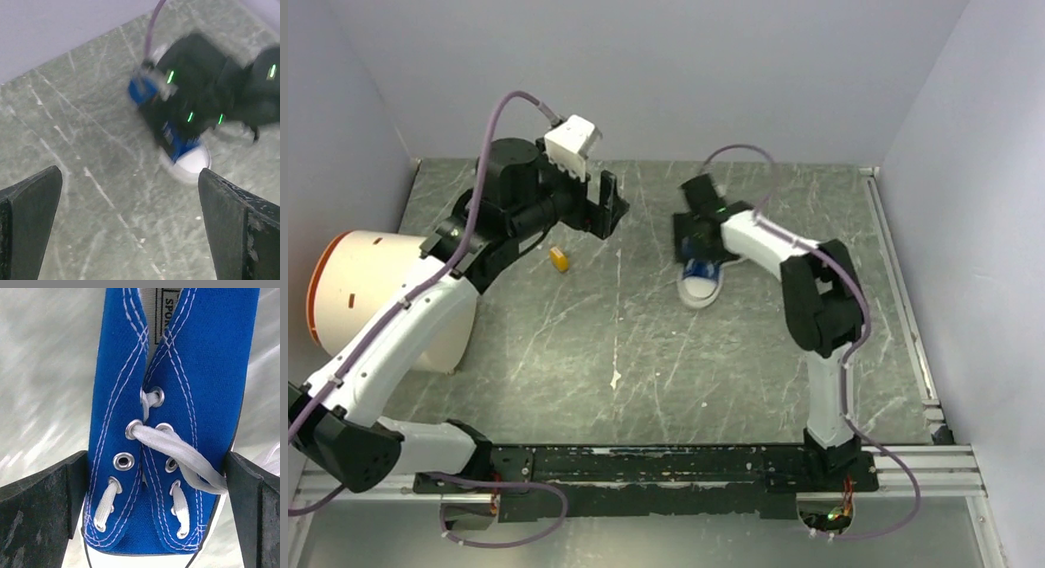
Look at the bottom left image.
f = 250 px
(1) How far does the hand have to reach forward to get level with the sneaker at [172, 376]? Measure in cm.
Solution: 1.4 cm
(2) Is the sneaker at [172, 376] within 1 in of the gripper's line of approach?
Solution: nope
